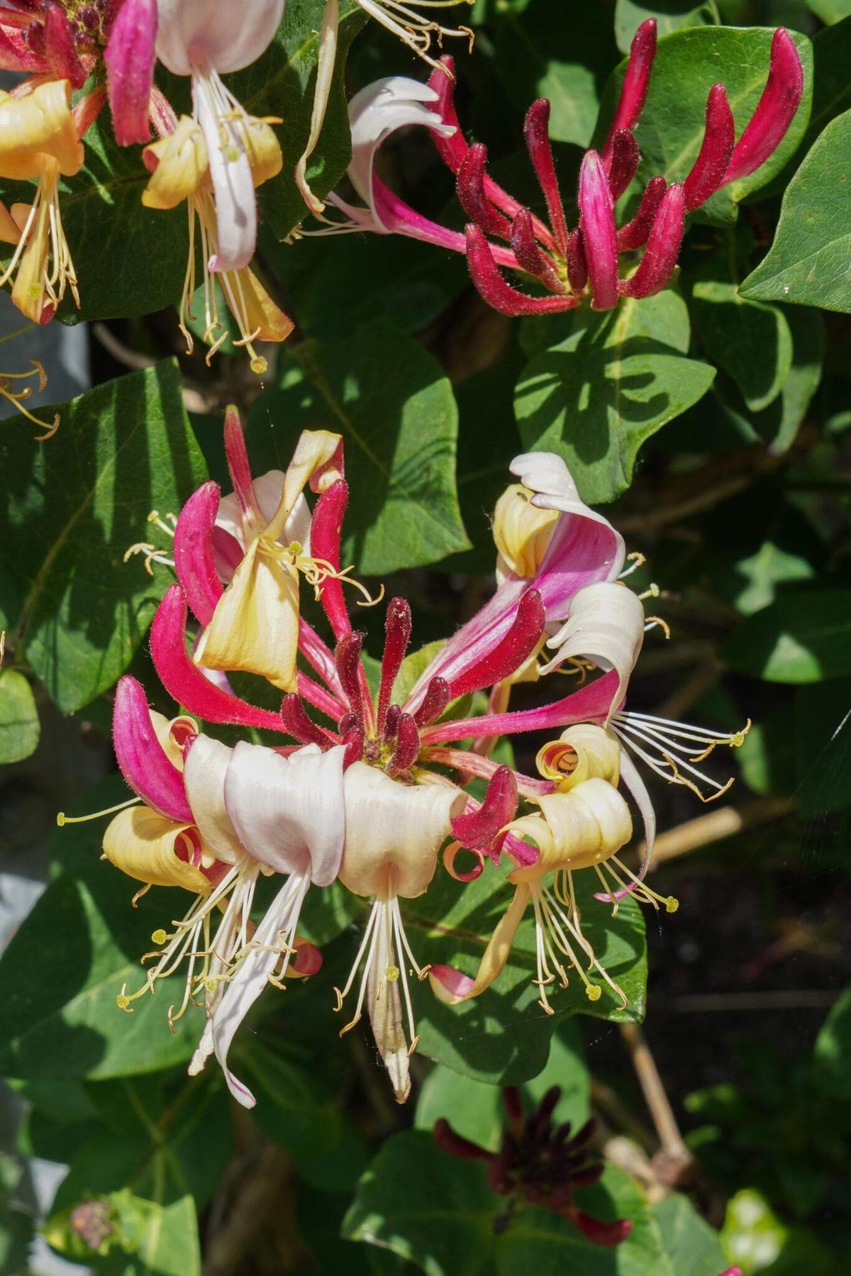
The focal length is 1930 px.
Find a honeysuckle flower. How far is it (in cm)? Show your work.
Location: (597, 190)
Edge pixels: (364, 228), (788, 125)
Apparent span = sqrt((788 - 364)^2 + (228 - 125)^2) = 436 px
True span ≈ 5.2 cm
Depth = focal length * true span / apparent span = 1930 * 5.2 / 436 = 23.0 cm
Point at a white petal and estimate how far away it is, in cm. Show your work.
Location: (226, 183)
Edge pixels: (206, 78), (241, 267)
Apparent span = sqrt((241 - 206)^2 + (267 - 78)^2) = 192 px
True span ≈ 2.0 cm
Depth = focal length * true span / apparent span = 1930 * 2.0 / 192 = 20.1 cm
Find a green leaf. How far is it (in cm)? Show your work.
Location: (376, 442)
Edge pixels: (330, 345), (432, 562)
Apparent span = sqrt((432 - 330)^2 + (562 - 345)^2) = 240 px
True span ≈ 3.1 cm
Depth = focal length * true span / apparent span = 1930 * 3.1 / 240 = 24.9 cm
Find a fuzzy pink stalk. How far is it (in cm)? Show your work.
Location: (535, 718)
Edge pixels: (423, 742), (616, 693)
Apparent span = sqrt((616 - 423)^2 + (742 - 693)^2) = 199 px
True span ≈ 2.2 cm
Depth = focal length * true span / apparent span = 1930 * 2.2 / 199 = 21.3 cm
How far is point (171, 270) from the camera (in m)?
0.233
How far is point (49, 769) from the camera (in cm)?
31.0
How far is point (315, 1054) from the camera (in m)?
0.330
